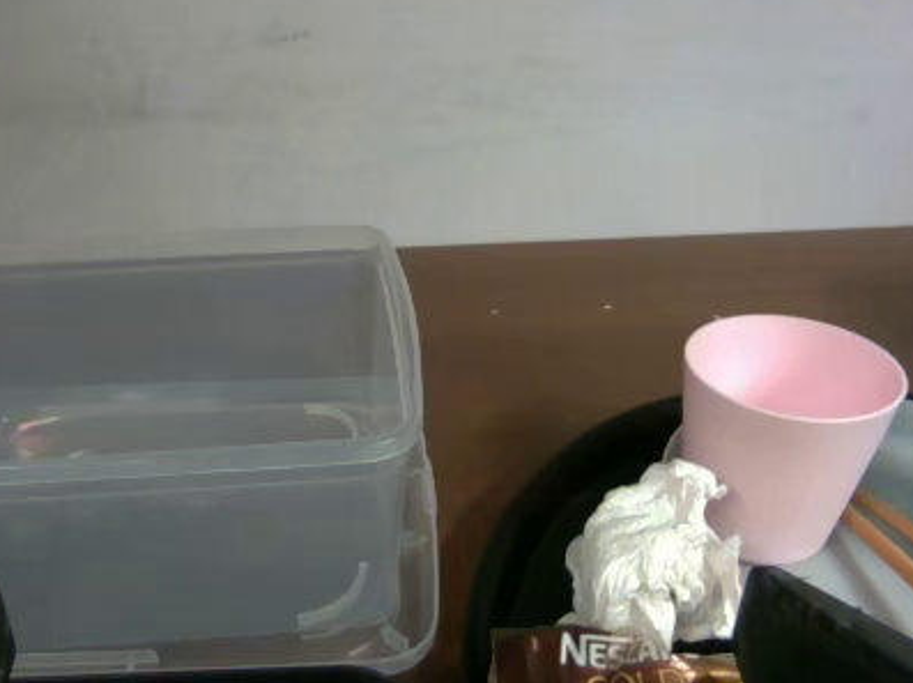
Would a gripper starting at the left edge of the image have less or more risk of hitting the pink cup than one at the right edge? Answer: Less
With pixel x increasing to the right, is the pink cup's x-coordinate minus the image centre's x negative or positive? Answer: Positive
